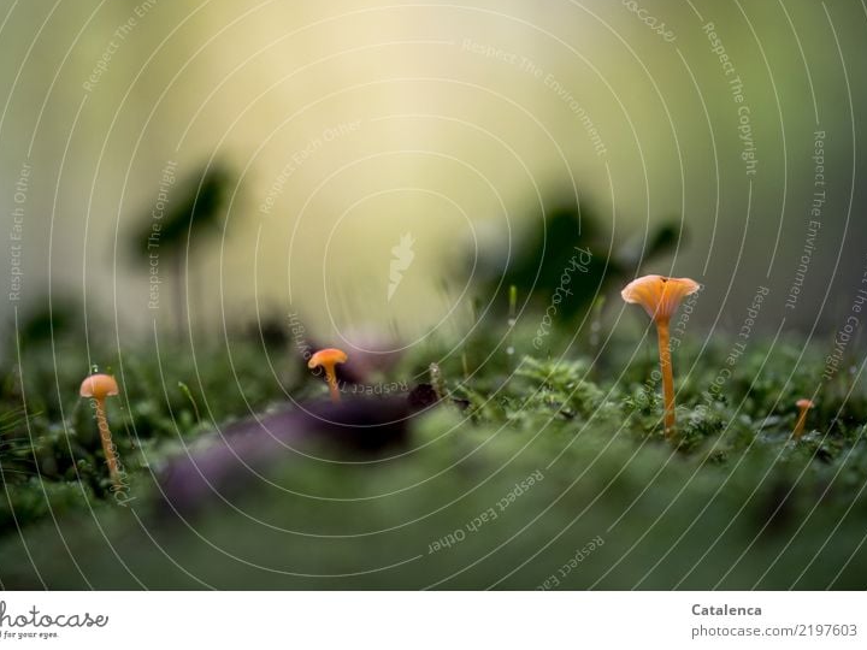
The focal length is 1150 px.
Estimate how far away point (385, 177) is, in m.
0.144
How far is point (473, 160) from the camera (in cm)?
14.3
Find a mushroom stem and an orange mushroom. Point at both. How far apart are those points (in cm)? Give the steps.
Mushroom stem: at (666, 374), depth ≈ 12.9 cm
Orange mushroom: at (661, 314), depth ≈ 12.7 cm
Difference across the image ≈ 0.7 cm
Depth difference = 12.9 − 12.7 = 0.2 cm
Distance = √(difference across the image² + depth difference²) = √(0.7² + 0.2²) = 0.7 cm
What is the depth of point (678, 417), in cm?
13.1
